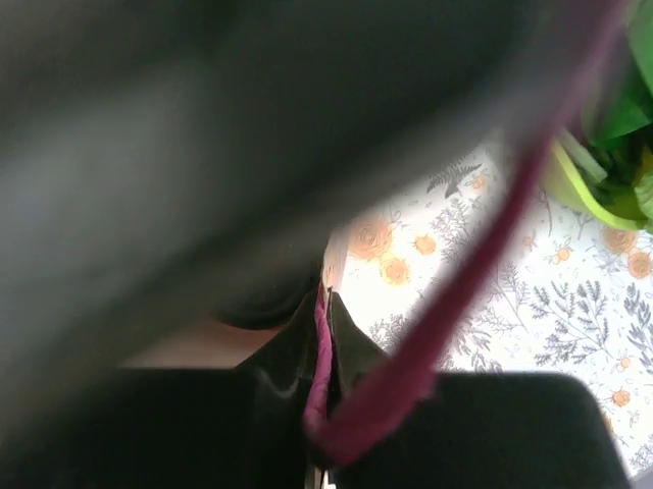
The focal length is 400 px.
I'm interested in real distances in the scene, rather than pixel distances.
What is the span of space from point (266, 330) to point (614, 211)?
12.22 inches

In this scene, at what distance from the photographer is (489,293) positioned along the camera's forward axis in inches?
15.71

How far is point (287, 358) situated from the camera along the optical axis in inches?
3.40

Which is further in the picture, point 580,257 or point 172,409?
point 580,257

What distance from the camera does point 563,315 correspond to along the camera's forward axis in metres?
0.409

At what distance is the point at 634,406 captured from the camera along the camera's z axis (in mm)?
424

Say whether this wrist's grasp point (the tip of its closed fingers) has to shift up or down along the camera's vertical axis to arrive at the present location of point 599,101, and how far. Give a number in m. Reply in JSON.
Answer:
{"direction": "up", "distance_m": 0.137}

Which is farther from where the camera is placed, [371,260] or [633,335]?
[633,335]

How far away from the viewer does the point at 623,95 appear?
11.71 inches

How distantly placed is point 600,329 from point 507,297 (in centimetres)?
11.1

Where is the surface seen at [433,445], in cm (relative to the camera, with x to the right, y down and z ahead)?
(0.8, 1.5, 3.1)

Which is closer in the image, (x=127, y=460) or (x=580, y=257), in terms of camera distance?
(x=127, y=460)

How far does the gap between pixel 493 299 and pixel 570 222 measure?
112mm

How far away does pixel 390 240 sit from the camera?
384 mm

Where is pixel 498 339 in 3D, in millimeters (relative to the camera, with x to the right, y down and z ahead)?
(173, 92, 403)

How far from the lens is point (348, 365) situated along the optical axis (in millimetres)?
82

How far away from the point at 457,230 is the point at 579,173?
0.368 feet

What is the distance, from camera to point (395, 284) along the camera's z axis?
0.387 metres

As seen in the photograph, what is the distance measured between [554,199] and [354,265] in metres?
0.211

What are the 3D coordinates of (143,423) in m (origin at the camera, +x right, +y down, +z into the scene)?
(-0.015, 0.014, 0.032)

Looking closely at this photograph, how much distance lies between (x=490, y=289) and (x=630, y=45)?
22.5 centimetres

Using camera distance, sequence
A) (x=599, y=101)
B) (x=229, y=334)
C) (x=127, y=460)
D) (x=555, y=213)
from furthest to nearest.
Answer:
(x=555, y=213)
(x=599, y=101)
(x=229, y=334)
(x=127, y=460)

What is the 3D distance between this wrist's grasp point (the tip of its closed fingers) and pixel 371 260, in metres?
0.238

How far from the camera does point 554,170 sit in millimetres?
331

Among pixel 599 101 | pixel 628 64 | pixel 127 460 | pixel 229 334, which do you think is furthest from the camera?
pixel 599 101

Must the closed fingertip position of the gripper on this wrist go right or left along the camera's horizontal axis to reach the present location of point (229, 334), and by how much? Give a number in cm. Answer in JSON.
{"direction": "left", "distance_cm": 5.0}

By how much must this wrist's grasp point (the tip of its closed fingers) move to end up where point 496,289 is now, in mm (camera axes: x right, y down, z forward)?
(171, 22, 250)
